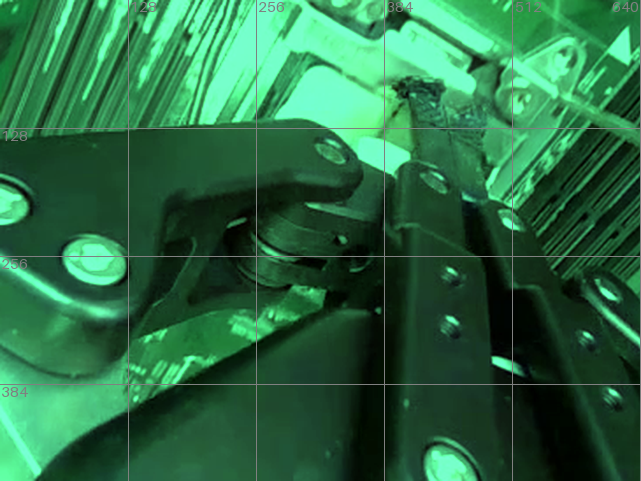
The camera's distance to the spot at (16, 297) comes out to 2.6 inches.
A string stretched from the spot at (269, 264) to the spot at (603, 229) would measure 4.1 inches.
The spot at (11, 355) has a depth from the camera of 2.8 inches.
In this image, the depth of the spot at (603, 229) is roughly 6.9 inches.
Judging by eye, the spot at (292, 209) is 4.3 inches from the camera.
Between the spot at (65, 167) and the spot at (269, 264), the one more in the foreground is the spot at (65, 167).
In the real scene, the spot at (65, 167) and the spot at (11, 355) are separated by 0.9 inches, point to point.
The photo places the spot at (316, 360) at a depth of 3.1 inches.
